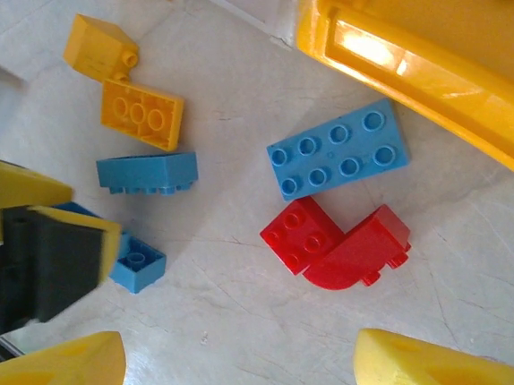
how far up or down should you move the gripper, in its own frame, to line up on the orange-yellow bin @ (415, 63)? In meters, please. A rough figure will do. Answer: up 0.07
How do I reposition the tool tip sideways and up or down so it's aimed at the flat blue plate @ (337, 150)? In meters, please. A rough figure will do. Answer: right 0.05; up 0.03
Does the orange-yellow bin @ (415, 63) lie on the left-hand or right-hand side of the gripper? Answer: right
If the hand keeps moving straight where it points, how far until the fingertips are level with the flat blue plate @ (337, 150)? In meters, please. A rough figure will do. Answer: 0.10
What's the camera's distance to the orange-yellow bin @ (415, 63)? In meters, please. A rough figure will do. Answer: 0.12
